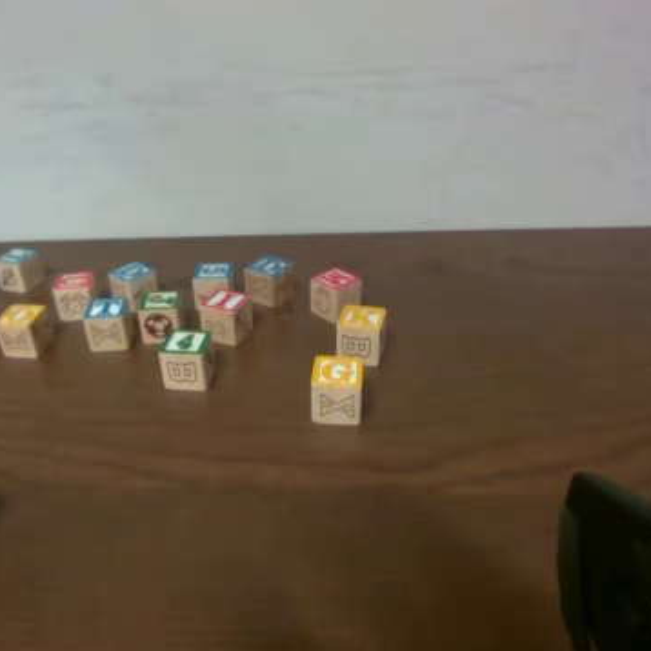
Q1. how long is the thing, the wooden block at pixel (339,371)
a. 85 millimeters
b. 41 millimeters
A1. b. 41 millimeters

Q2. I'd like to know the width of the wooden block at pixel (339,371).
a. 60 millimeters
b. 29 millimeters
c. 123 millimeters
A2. b. 29 millimeters

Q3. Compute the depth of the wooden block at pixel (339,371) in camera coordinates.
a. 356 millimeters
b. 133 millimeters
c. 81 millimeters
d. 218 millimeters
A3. a. 356 millimeters

